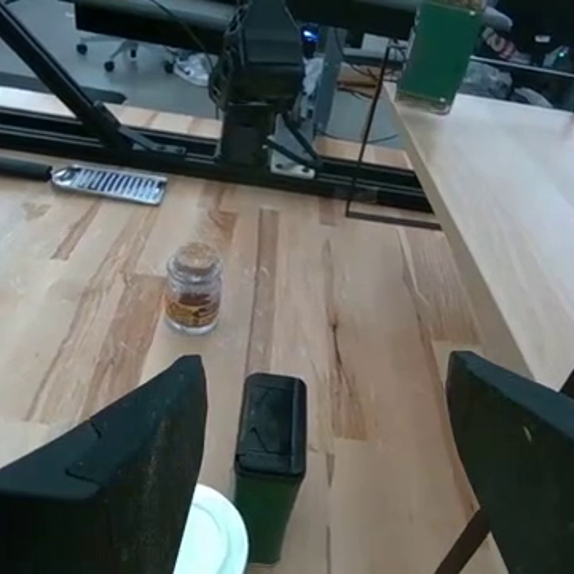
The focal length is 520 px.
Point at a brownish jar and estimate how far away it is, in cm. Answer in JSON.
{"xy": [193, 265], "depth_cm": 36.7}
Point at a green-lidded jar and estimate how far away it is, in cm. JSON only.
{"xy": [275, 401], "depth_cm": 24.9}
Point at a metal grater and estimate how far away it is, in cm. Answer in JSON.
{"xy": [139, 188], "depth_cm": 55.0}
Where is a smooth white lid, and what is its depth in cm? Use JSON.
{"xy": [214, 542], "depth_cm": 16.3}
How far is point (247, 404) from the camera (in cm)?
24.6
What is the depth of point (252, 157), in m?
0.591
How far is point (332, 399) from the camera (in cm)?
36.4
